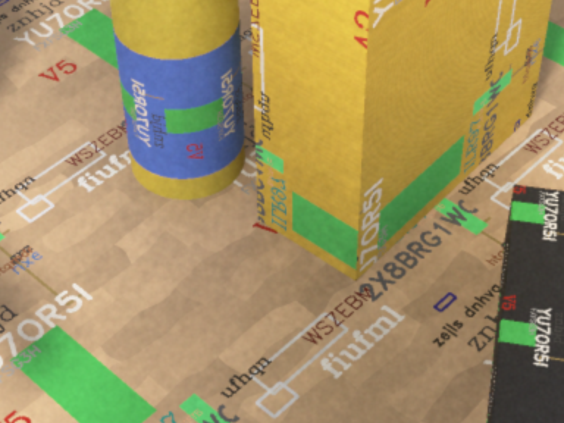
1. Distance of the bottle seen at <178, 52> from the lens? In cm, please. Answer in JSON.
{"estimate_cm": 57.7}
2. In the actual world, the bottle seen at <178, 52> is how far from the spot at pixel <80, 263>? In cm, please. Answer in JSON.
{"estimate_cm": 11.8}
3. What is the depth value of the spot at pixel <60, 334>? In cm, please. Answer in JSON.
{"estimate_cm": 59.0}
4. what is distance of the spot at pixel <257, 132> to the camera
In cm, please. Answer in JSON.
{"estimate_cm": 59.2}
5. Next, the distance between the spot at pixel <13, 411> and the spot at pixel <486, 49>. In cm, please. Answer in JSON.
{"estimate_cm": 27.0}
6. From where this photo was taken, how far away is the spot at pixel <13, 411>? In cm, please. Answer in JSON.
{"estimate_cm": 56.1}
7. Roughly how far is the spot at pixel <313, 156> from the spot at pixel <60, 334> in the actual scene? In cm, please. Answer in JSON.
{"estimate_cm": 14.2}
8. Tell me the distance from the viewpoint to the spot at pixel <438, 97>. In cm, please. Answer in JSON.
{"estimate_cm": 58.2}
